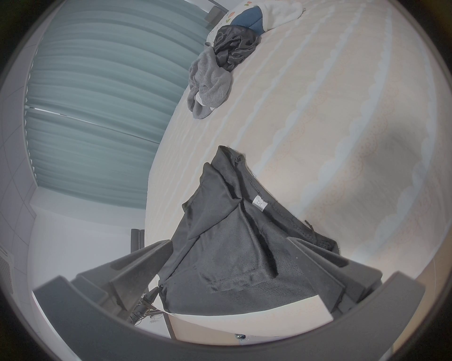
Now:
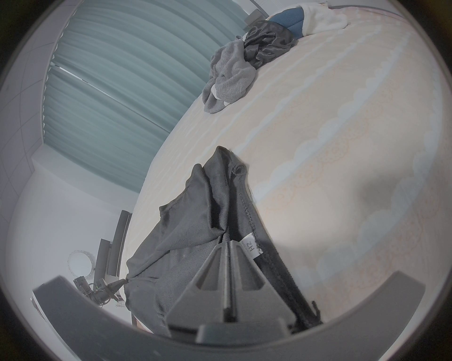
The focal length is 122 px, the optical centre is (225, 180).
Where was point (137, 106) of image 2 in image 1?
[121, 125]
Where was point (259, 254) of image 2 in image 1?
[265, 206]
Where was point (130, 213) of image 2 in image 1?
[141, 230]
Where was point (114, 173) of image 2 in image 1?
[115, 196]
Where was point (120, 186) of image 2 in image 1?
[123, 207]
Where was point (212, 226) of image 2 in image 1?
[233, 198]
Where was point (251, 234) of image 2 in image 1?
[258, 195]
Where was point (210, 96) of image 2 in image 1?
[196, 104]
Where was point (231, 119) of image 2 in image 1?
[221, 122]
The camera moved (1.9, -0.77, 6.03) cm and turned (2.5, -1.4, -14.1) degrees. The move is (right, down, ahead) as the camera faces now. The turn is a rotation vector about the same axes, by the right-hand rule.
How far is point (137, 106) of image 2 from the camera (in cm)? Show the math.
In image 1: (121, 125)
Lens distortion: too large to triangulate
Depth by eye ≈ 115.6 cm
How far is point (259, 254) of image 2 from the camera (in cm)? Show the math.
In image 1: (265, 206)
Lens distortion: too large to triangulate
Depth by eye ≈ 8.2 cm
